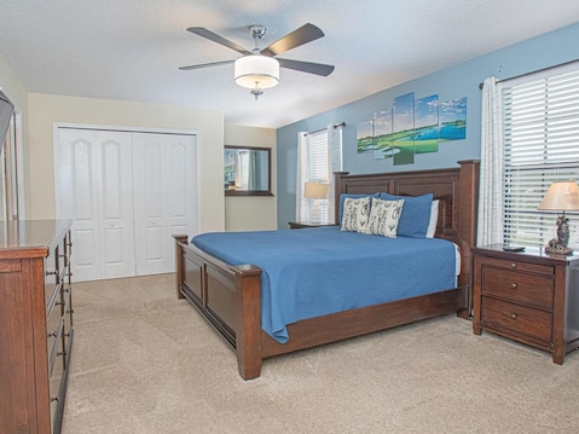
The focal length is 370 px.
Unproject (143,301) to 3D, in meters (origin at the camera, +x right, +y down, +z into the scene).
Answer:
(-1.63, 0.94, 4.09)

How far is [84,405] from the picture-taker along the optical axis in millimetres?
2100

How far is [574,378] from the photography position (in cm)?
247

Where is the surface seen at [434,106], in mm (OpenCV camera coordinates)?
(1570, -1195, 4106)

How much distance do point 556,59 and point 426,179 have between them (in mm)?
1508

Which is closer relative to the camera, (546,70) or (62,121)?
(546,70)

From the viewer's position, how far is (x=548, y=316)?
2.74 m

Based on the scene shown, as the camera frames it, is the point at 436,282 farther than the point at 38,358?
Yes

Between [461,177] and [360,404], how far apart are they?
8.24 feet

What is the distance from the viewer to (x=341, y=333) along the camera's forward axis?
2.83 metres

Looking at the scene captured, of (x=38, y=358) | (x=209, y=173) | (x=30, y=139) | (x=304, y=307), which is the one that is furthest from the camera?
(x=209, y=173)

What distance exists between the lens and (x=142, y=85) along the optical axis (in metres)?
4.36

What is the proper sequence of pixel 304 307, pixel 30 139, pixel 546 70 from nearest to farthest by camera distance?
pixel 304 307 < pixel 546 70 < pixel 30 139

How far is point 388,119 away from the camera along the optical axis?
470cm

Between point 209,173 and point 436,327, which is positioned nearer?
point 436,327

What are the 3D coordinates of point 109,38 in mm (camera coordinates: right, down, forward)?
(-1496, -1484, 3040)

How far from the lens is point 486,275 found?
315 cm

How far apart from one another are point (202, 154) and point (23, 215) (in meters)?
2.47

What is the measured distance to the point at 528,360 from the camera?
8.92 feet

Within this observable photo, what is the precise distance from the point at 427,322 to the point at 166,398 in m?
2.40

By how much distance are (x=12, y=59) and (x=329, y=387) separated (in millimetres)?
4014

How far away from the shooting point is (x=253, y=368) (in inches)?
95.2

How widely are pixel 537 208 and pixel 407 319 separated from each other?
4.55 feet
